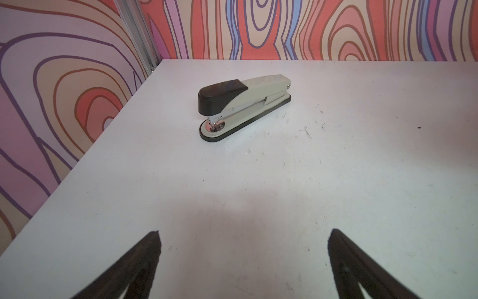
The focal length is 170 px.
distance, fingertips to the stapler (inches) = 6
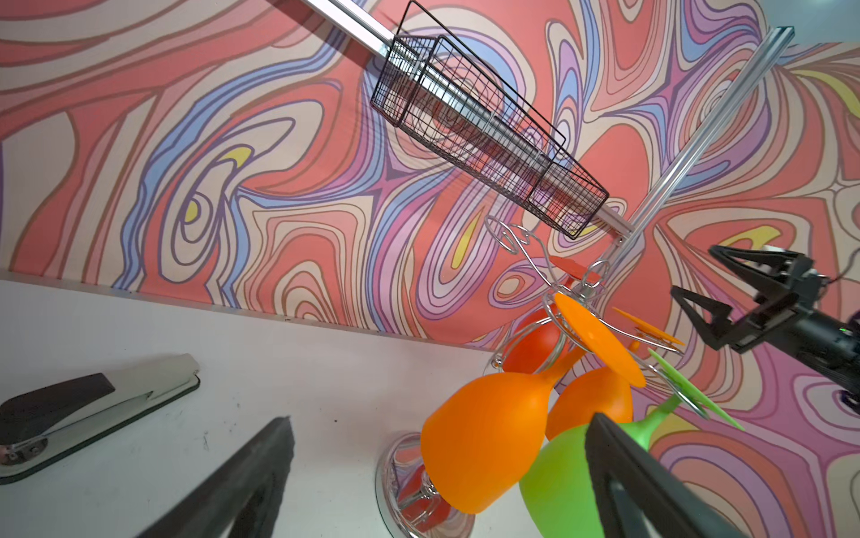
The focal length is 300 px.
distance, fingertips to the stapler @ (79, 402) (inches) = 14
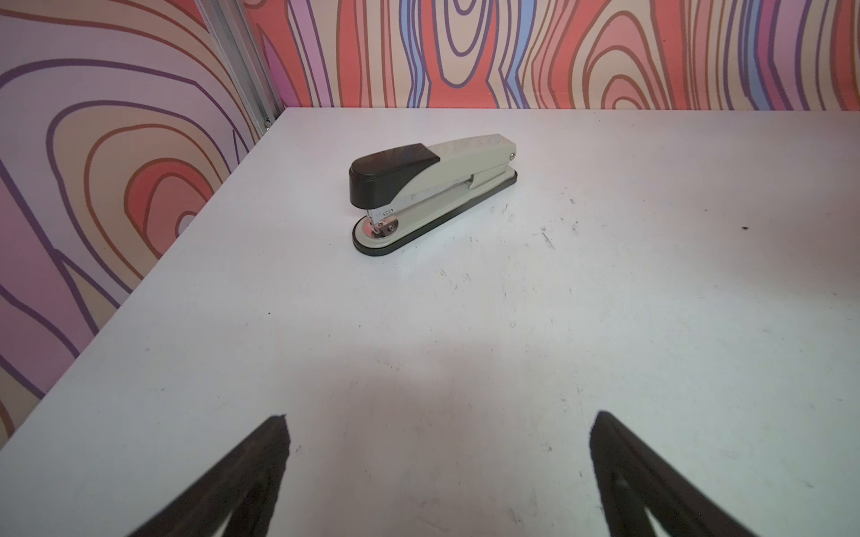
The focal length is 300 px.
distance, fingertips to the stapler (inches) = 6
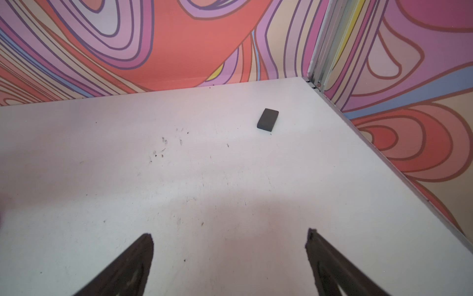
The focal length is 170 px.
distance, fingertips to the small black block (inches) = 9
